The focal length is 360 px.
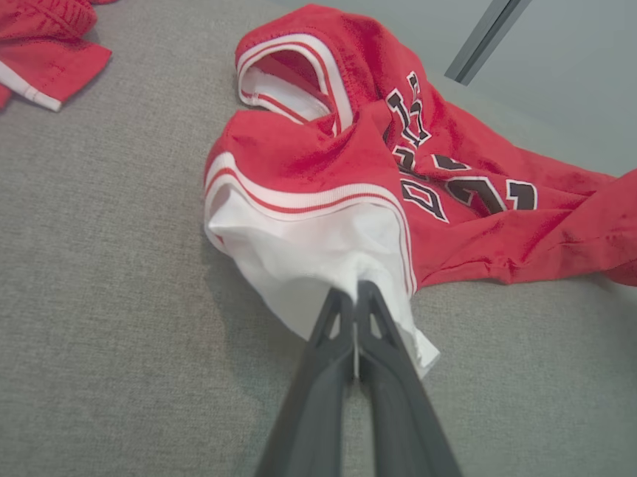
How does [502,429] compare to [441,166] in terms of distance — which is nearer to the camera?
[502,429]

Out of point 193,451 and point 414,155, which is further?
point 414,155

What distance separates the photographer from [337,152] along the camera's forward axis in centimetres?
20.2

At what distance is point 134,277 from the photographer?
0.592ft

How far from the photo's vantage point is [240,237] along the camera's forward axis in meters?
0.155

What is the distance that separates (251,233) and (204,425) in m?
0.087

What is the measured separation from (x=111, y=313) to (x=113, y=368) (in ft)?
0.081

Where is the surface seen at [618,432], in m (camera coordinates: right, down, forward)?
(0.215, 0.140, 0.222)

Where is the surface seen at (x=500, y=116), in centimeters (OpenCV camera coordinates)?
(22.7, -15.4, 43.7)

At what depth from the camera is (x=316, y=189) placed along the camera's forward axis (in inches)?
7.20

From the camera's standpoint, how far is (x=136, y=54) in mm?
263

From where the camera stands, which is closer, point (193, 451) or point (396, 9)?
point (193, 451)

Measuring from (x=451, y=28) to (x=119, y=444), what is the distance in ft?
2.537

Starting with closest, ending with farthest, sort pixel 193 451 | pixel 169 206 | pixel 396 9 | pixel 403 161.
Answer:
pixel 193 451, pixel 169 206, pixel 403 161, pixel 396 9

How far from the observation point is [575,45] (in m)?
0.671

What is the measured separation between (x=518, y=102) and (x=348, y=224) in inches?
31.71

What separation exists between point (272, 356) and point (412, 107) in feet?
0.683

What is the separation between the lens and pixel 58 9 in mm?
219

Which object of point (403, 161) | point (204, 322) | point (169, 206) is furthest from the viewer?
point (403, 161)

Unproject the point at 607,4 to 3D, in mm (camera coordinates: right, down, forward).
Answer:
(524, -432, 610)

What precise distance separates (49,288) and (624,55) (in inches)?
38.44

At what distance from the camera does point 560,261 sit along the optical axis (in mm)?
262

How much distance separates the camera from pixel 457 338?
0.717ft
